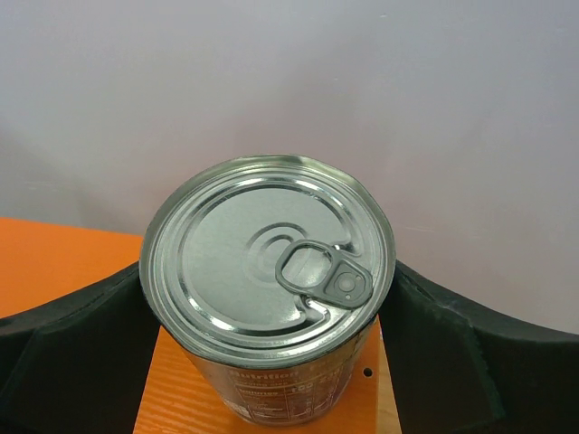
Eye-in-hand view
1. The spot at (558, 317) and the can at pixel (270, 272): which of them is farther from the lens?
The spot at (558, 317).
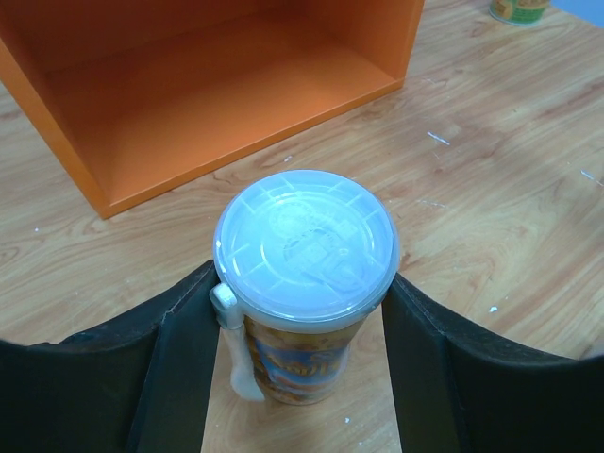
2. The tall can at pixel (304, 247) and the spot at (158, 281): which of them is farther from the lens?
The spot at (158, 281).
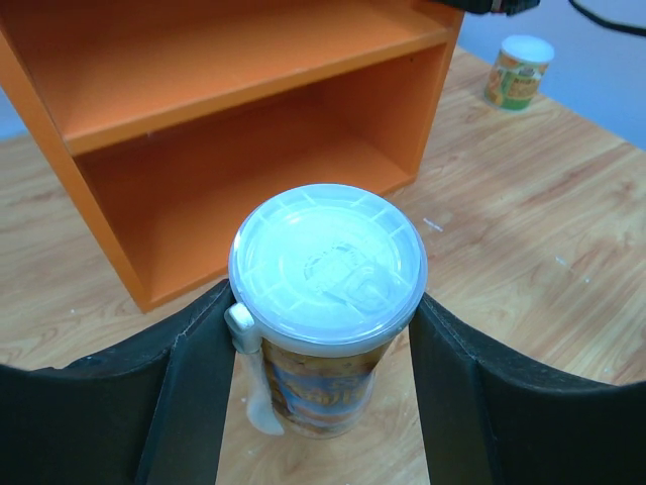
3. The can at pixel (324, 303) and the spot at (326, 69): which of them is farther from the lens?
The spot at (326, 69).
